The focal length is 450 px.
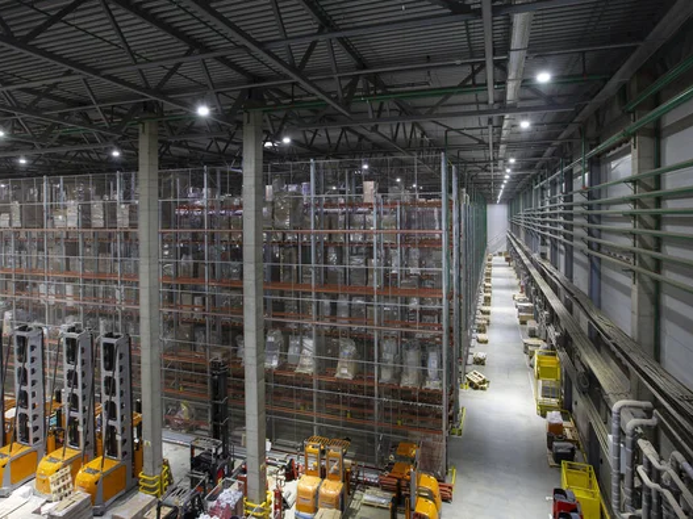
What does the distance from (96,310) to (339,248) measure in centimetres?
987

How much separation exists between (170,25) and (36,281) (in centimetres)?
1422

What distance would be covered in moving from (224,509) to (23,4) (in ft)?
31.1

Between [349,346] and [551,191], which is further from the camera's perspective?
[551,191]

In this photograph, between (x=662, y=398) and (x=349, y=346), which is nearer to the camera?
(x=662, y=398)

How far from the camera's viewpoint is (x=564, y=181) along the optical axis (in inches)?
606

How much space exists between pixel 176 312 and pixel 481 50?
11.8m

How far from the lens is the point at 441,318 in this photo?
40.8 ft

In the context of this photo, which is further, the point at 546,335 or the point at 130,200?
the point at 546,335

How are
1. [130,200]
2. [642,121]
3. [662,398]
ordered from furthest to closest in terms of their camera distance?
1. [130,200]
2. [642,121]
3. [662,398]

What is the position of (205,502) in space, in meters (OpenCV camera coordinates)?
(-3.16, 5.48, 10.17)

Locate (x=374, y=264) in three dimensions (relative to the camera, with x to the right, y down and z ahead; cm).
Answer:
(77, 15, 1228)

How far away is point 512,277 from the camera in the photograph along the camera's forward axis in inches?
1872

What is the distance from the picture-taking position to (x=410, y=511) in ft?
30.3

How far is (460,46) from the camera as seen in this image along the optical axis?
8.03 meters

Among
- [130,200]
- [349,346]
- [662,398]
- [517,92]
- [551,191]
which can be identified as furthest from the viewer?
[551,191]

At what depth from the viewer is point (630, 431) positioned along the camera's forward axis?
5688mm

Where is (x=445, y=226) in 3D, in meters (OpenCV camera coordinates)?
(2.51, -0.83, 11.23)

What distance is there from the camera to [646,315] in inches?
284

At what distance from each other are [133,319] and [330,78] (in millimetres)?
11618

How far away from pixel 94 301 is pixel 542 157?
17.8m

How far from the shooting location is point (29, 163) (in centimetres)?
2139

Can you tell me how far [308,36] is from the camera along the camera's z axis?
238 inches
